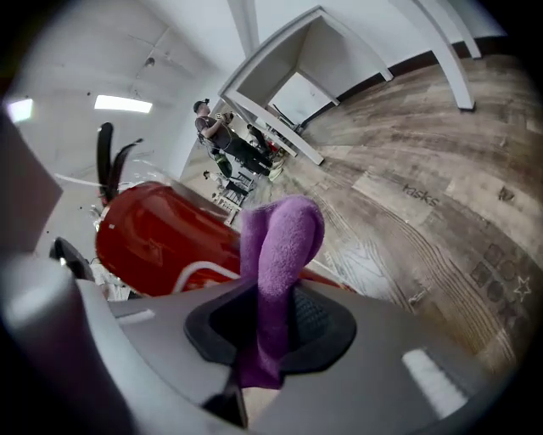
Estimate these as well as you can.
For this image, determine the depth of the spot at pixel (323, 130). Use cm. 114.2
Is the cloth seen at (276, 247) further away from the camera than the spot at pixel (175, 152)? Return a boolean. False
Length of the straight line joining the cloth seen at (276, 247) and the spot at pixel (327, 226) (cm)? 37.2
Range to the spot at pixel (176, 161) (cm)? 311.5
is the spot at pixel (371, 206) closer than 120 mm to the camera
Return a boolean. False
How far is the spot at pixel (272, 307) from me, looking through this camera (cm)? 8.3
